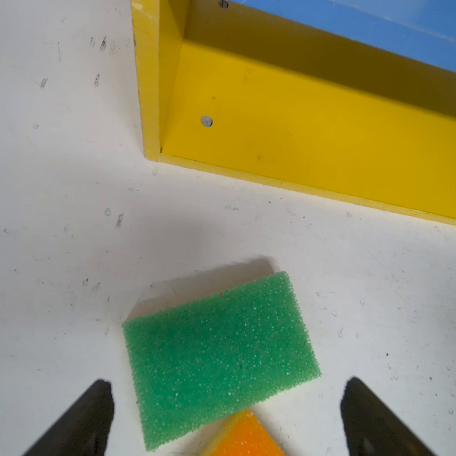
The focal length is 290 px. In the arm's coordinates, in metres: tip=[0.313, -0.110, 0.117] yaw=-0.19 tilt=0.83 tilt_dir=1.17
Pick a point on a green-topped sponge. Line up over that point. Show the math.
Green-topped sponge: pixel (219, 358)
Spot straight below the gripper: (191, 367)
Offset right in the picture ≈ 0.017 m
Offset up in the picture ≈ 0.004 m
Picture right, in the arm's axes = (cos(yaw), sin(yaw)) = (cos(-0.19), sin(-0.19)) = (0.982, -0.189)
Picture up, in the arm's axes = (-sin(yaw), cos(yaw)) = (0.189, 0.982)
Move = offset right * picture right + offset up * picture up = 0.017 * (0.982, -0.189) + 0.004 * (0.189, 0.982) = (0.017, 0.001) m
Target = tip + move = (0.313, -0.110) + (0.017, 0.001) = (0.330, -0.109) m
Length of the move = sqrt(0.017^2 + 0.001^2) = 0.017 m
Lined up before the move (within 0.02 m)? 0.017 < 0.02, so yes
